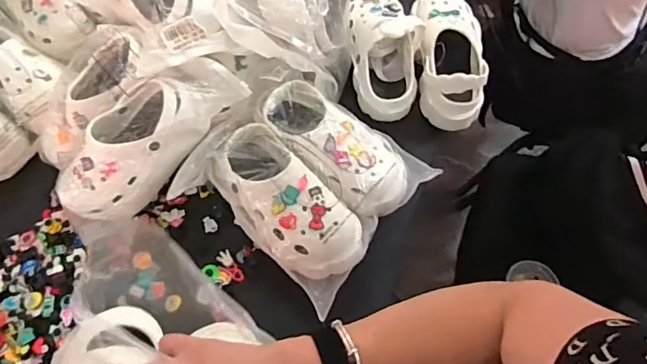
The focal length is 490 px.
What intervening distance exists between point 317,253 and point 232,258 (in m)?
0.14

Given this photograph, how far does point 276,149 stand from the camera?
0.74 metres

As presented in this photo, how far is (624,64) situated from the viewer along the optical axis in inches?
42.25

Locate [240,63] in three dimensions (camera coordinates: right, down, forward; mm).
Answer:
(-133, -191, 778)

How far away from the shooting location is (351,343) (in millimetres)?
401

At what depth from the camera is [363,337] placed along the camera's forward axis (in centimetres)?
40.5

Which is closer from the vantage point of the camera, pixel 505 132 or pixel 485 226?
pixel 485 226

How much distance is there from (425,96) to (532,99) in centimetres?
55.0

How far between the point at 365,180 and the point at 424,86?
220 mm

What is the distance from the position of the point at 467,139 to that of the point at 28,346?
4.617 feet

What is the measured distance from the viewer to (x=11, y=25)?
2.937 ft

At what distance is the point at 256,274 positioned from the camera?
0.71 meters

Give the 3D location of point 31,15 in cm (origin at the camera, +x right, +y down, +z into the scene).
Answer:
(-52.1, -29.7, 85.8)

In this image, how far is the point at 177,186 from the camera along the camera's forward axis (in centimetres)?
69.3

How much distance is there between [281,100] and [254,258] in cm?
24.0

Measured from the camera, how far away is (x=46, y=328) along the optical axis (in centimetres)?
67.6

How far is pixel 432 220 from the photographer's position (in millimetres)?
1686

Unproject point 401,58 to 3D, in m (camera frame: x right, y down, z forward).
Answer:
(0.128, -0.203, 0.794)

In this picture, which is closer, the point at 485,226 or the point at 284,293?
the point at 284,293

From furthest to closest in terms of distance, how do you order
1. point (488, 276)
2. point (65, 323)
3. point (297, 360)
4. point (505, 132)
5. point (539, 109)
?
1. point (505, 132)
2. point (539, 109)
3. point (488, 276)
4. point (65, 323)
5. point (297, 360)

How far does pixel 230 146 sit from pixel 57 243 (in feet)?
1.01

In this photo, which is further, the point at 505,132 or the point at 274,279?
the point at 505,132

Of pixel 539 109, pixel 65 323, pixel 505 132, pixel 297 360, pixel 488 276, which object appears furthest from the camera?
pixel 505 132
